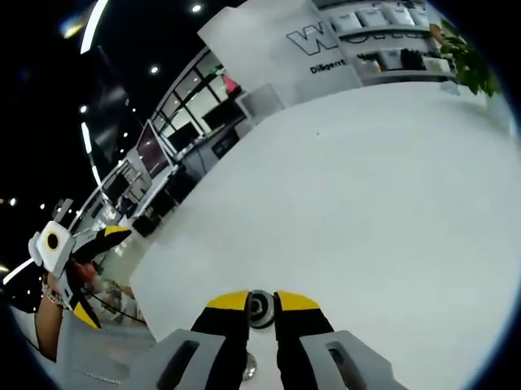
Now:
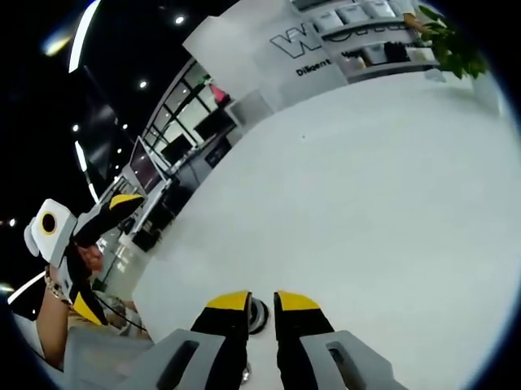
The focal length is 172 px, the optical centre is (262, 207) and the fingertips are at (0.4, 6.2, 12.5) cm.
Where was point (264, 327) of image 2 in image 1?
[272, 322]
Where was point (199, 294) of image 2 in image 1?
[199, 286]
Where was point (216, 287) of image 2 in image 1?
[219, 279]
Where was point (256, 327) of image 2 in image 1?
[267, 320]
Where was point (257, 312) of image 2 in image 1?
[268, 304]
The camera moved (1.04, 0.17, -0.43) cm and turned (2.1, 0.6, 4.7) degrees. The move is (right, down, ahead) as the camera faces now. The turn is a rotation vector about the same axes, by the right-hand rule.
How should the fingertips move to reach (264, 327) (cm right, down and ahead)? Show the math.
In image 1: (272, 322)
Lens distortion: too large to triangulate
Depth ~ 15.1 cm
Right of the camera ~ 0.3 cm
Down from the camera ~ 12.9 cm
Offset = (right, down, depth) - fingertips = (0.3, 12.9, 15.1) - (0.4, 6.2, 12.5) = (-0.1, 6.7, 2.6) cm
Between the fingers? no
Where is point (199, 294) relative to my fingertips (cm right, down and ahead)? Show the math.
In image 1: (199, 286)
Lens distortion: too large to triangulate
Depth ~ 24.3 cm
Right of the camera ~ -10.4 cm
Down from the camera ~ 14.3 cm
Offset = (right, down, depth) - fingertips = (-10.4, 14.3, 24.3) - (0.4, 6.2, 12.5) = (-10.8, 8.1, 11.8) cm
Between the fingers? no
